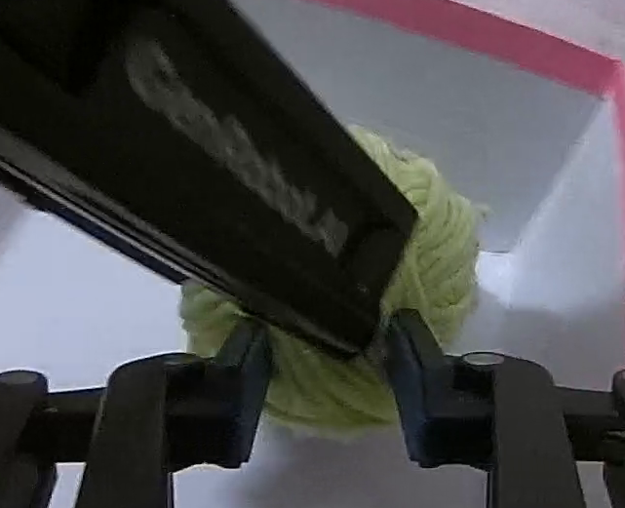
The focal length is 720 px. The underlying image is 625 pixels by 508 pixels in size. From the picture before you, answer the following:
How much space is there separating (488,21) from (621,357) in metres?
0.115

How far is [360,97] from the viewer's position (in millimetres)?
251

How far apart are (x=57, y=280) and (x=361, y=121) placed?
4.96 inches

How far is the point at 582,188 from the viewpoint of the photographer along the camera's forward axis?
22.8cm

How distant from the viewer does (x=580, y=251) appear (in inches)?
8.41

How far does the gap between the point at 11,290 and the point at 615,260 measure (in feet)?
0.666

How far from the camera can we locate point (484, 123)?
0.246 metres

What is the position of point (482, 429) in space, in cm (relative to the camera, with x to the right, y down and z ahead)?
(2.3, 2.5, 9.7)

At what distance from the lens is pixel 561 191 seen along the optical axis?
0.812ft

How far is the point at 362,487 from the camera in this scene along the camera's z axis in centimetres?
23.0

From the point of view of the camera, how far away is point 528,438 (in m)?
0.079

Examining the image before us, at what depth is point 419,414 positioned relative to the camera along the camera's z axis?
9.9 centimetres

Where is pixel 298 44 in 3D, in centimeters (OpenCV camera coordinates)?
(-0.5, -7.1, 24.1)

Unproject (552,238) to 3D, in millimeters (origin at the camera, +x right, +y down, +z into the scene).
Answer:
(83, -4, 244)

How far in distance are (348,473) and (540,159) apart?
128 mm

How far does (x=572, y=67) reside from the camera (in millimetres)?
221
